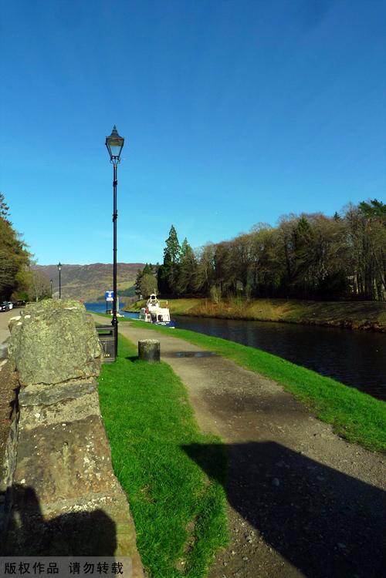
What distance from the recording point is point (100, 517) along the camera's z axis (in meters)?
2.99

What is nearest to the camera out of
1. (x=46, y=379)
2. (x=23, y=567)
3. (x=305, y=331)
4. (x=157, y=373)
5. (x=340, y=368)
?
(x=23, y=567)

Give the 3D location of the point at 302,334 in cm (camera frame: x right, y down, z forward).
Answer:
(1026, 431, 3300)

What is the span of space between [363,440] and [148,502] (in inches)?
161

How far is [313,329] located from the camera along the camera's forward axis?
3797cm

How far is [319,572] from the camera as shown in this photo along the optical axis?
10.4ft

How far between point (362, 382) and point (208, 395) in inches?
363

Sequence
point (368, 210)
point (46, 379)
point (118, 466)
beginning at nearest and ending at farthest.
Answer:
point (46, 379) → point (118, 466) → point (368, 210)

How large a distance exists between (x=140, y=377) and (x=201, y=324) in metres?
37.7

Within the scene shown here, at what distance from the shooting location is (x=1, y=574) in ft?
8.62

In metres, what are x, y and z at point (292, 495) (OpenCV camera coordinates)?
(1.26, 2.60, 4.42)

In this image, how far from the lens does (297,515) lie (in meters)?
4.00

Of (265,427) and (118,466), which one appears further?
(265,427)

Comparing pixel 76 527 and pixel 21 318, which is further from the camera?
pixel 21 318

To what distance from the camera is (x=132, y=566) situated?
2.75m

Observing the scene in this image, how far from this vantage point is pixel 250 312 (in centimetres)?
5494

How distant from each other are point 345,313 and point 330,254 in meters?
10.9

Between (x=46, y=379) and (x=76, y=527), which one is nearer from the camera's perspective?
(x=76, y=527)

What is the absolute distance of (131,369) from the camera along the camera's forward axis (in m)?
11.1

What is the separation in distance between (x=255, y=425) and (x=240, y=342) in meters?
21.5

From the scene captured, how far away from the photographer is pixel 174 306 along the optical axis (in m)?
74.8

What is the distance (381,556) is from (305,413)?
4.40m

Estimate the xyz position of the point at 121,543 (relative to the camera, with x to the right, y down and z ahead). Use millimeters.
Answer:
(-576, 2057, 2832)
